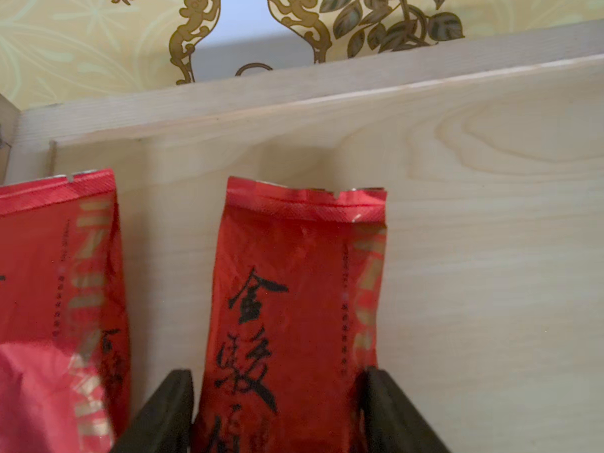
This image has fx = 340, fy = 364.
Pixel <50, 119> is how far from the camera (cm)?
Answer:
Somewhere near 14.7 centimeters.
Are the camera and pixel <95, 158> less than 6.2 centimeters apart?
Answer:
No
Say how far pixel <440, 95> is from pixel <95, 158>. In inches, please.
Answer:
6.3 inches or so.
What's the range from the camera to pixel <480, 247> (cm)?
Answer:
13.1 centimeters or so.
